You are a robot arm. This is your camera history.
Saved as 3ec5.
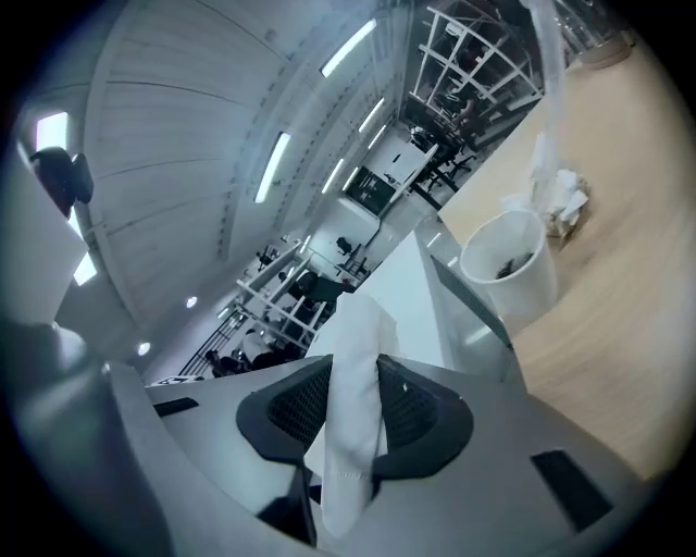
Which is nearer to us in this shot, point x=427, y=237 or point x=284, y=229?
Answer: point x=427, y=237
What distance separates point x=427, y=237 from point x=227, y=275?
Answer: 437 cm
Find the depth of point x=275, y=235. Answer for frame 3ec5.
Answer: 415 cm
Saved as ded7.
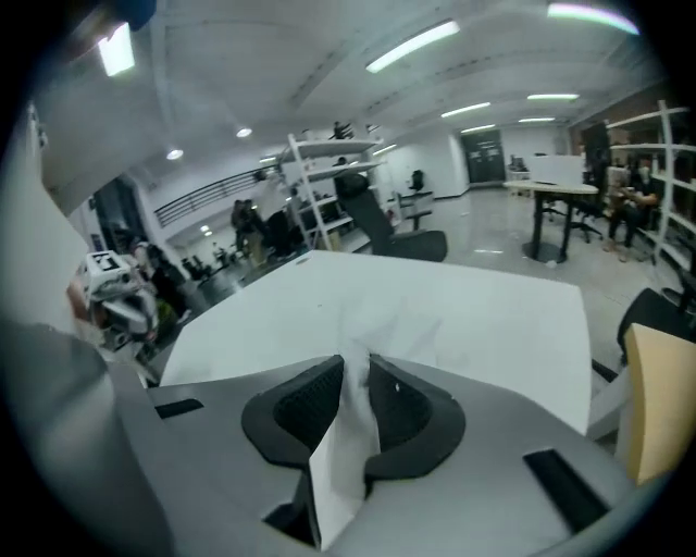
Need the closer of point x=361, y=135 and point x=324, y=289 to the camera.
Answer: point x=324, y=289
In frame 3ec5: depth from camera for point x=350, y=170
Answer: 493 cm
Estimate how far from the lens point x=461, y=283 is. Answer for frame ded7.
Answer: 23 cm
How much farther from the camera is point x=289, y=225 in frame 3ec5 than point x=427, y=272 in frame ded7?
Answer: 459 cm
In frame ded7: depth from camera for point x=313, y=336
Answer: 23 cm
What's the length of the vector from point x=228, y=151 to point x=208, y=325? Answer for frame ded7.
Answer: 841 cm
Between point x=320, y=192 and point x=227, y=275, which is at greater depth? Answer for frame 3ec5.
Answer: point x=320, y=192
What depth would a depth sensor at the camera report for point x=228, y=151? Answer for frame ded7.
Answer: 477 cm
